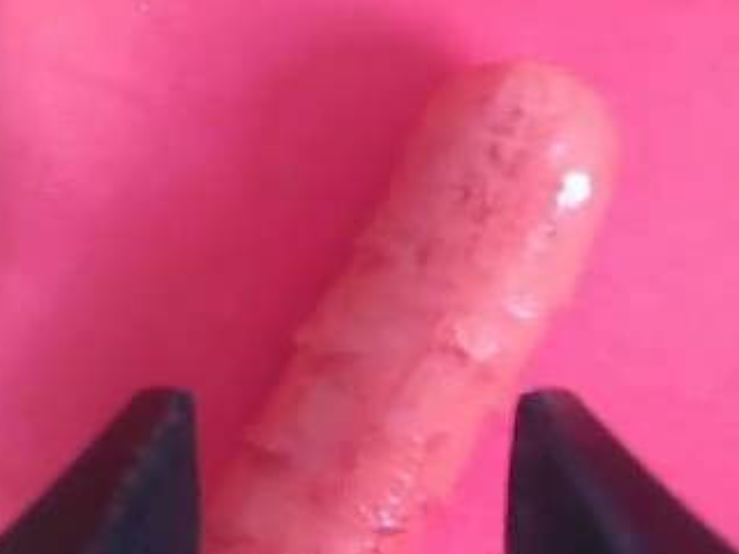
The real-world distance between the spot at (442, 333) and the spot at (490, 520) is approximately 1.6 in.
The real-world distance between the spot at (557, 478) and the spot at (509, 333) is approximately 1.9 in.
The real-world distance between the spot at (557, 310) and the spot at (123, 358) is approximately 2.6 in.
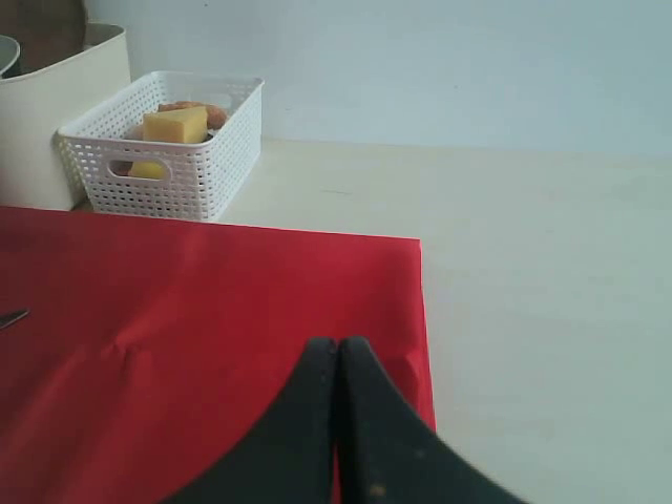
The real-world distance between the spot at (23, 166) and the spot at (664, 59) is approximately 26.6 in.
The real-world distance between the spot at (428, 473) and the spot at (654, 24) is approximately 25.6 in.
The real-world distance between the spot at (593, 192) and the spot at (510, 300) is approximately 9.1 in.
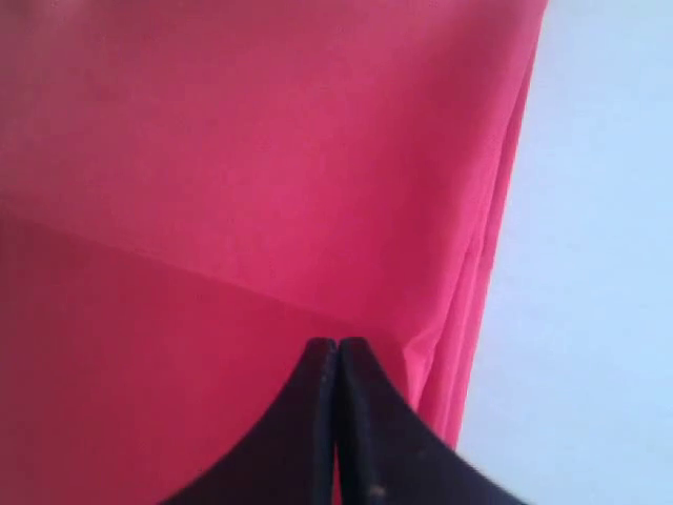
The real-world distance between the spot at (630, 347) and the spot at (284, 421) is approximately 6.0 in.
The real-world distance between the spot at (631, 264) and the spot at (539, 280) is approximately 1.2 in.
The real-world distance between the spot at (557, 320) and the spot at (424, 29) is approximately 4.6 in.
